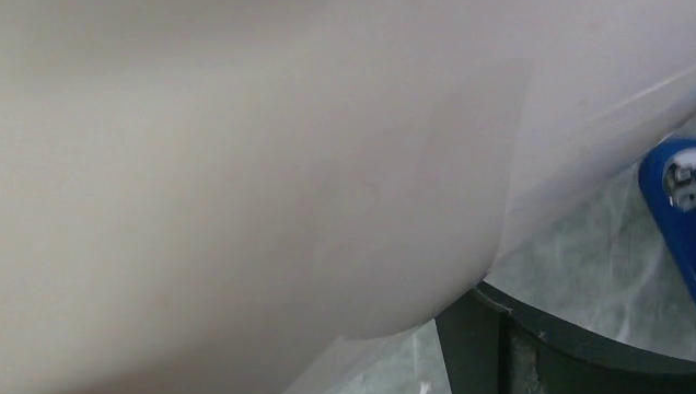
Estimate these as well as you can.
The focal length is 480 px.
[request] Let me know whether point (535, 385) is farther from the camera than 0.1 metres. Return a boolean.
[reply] False
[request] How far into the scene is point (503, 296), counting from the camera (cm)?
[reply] 11.3 centimetres.
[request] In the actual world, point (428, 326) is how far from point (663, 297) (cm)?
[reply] 10.9 centimetres.
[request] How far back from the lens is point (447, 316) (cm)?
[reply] 13.2 centimetres.
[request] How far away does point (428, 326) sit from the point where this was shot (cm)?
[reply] 23.9 centimetres.
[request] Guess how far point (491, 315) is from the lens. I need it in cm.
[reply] 10.0 centimetres.
